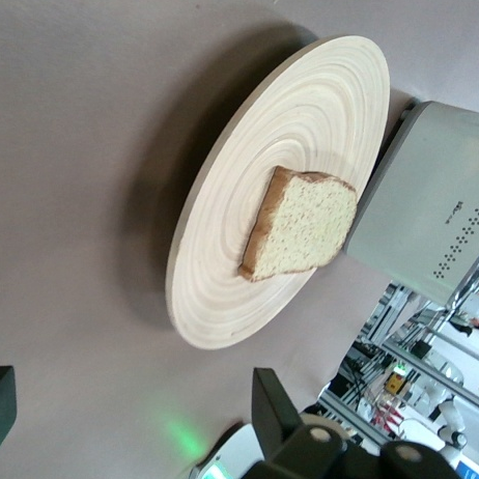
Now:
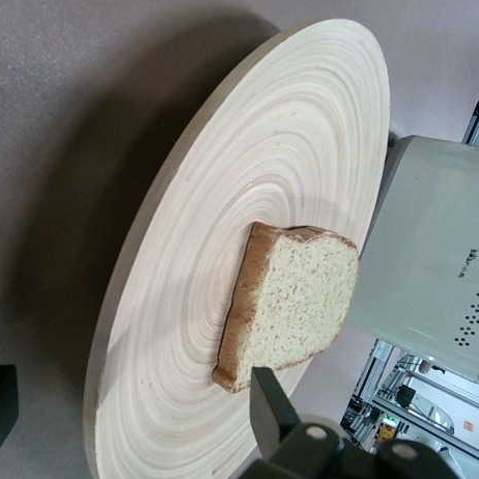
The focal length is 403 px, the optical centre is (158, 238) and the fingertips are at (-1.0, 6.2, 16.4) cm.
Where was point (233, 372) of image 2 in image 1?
[252, 268]
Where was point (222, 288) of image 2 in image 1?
[250, 209]
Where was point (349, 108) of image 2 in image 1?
[356, 88]
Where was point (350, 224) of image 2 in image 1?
[354, 173]
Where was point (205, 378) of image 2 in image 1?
[233, 271]
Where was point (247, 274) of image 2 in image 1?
[268, 201]
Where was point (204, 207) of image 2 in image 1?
[244, 154]
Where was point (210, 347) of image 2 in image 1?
[238, 250]
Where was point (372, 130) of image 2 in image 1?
[375, 103]
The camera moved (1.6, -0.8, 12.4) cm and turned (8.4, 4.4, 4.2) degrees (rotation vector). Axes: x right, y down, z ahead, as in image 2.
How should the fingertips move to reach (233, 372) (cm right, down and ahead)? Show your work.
Match in image 1: (252, 268)
Lens distortion: small
Corrected for the turn = (252, 268) rotated by (-8.4, -4.4, -4.2) degrees = (226, 322)
Disparity in y = 322 − 372 = -50 px
Pixels from centre = 322 − 238 = 84 px
Depth = (focal length × move down − pixels from centre × move ahead) / disparity = (403 × (-0.8) − 84 × 12.4) / (-50) = (-322.4 − 1041.6) / (-50) = -1364 / (-50) = 27.3 cm
Right of the camera = (x − centre x) × depth / focal length = (233 − 158) × 27.3 / 403 = 5.1 cm
Down from the camera = (y − centre y) × depth / focal length = (372 − 238) × 27.3 / 403 = 9.1 cm
From the fingertips = (right, down, depth) − fingertips = (5.1, 9.1, 27.3) − (-1.0, 6.2, 16.4) = (6.1, 2.9, 10.9) cm
Between the fingers? no
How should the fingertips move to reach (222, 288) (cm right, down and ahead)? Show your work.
Match in image 1: (250, 209)
Lens distortion: small
Corrected for the turn = (250, 209) rotated by (-8.4, -4.4, -4.2) degrees = (218, 263)
Disparity in y = 263 − 288 = -25 px
Pixels from centre = 263 − 238 = 25 px
Depth = (focal length × move down − pixels from centre × move ahead) / disparity = (403 × (-0.8) − 25 × 12.4) / (-25) = (-322.4 − 310) / (-25) = -632.4 / (-25) = 25.3 cm
Right of the camera = (x − centre x) × depth / focal length = (222 − 158) × 25.3 / 403 = 4.0 cm
Down from the camera = (y − centre y) × depth / focal length = (288 − 238) × 25.3 / 403 = 3.1 cm
From the fingertips = (right, down, depth) − fingertips = (4.0, 3.1, 25.3) − (-1.0, 6.2, 16.4) = (5.0, -3.1, 8.9) cm
Between the fingers? no
